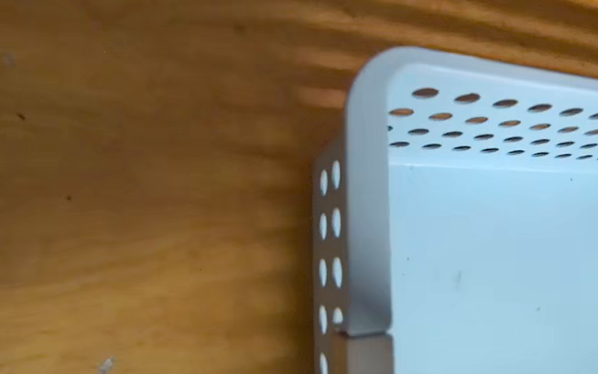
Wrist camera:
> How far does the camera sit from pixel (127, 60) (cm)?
18.0 centimetres
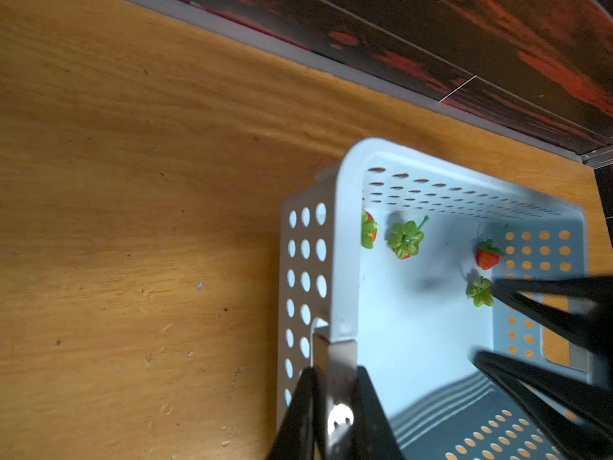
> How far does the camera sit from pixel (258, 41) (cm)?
25.0 centimetres
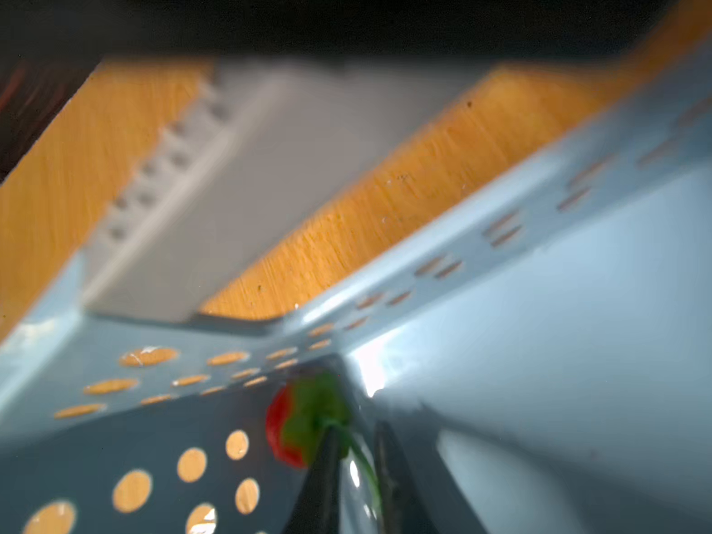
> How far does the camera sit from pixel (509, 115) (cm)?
12.8 centimetres
